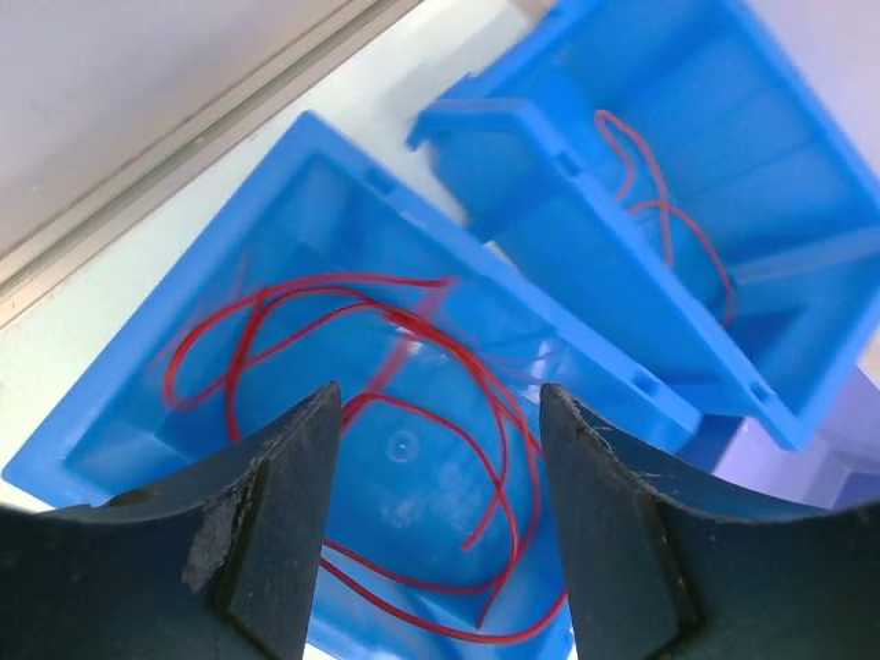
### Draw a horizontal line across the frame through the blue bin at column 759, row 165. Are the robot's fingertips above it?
No.

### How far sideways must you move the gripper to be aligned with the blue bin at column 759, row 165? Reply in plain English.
Roughly 18.8 cm to the right.

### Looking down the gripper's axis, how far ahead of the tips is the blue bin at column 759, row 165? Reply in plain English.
About 19.4 cm.

